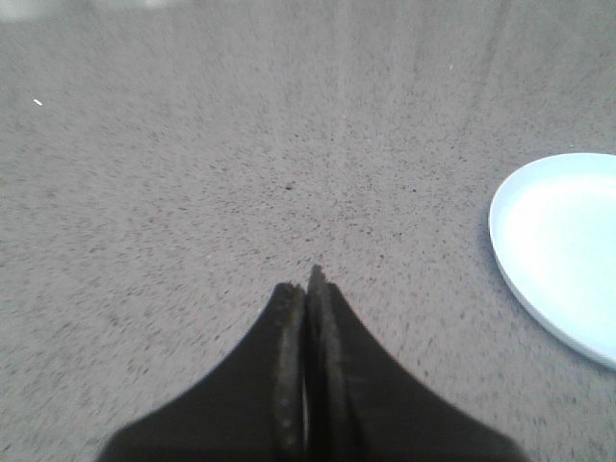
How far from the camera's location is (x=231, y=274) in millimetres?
314

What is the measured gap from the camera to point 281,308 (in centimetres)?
10.5

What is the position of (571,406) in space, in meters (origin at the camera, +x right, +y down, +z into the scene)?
(0.140, 0.105, 0.254)

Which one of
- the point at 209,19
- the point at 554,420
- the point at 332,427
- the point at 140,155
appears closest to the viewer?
the point at 332,427

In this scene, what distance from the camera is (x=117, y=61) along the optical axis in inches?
19.72

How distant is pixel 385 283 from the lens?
30.8cm

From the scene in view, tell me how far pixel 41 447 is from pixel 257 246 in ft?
0.536

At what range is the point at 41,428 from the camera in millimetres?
247

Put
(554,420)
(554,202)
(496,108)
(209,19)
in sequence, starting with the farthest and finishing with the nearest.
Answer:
(209,19)
(496,108)
(554,202)
(554,420)

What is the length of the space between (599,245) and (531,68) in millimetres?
237

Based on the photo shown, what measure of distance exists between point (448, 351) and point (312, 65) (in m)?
0.330

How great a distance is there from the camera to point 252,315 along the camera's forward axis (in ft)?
0.960

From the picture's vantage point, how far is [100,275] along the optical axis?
31.3 cm

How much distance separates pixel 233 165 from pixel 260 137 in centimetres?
4.2

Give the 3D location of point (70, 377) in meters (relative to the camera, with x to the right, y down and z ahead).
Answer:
(-0.133, 0.094, 0.266)

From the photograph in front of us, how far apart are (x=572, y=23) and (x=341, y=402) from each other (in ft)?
2.043

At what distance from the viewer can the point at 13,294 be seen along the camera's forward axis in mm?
304

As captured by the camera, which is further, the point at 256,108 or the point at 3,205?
the point at 256,108

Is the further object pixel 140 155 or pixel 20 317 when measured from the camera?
pixel 140 155

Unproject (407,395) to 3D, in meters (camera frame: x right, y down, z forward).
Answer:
(0.015, 0.028, 0.072)

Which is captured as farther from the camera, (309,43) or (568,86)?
(309,43)

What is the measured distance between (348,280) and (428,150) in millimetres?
152

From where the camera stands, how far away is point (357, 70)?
48.8 centimetres
